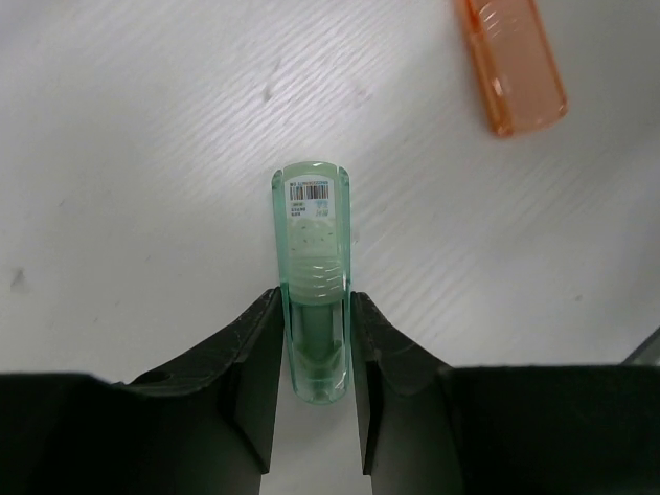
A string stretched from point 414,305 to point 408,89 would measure 8.3 centimetres.
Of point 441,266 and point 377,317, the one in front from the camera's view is point 377,317.
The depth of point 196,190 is 14.9 centimetres.
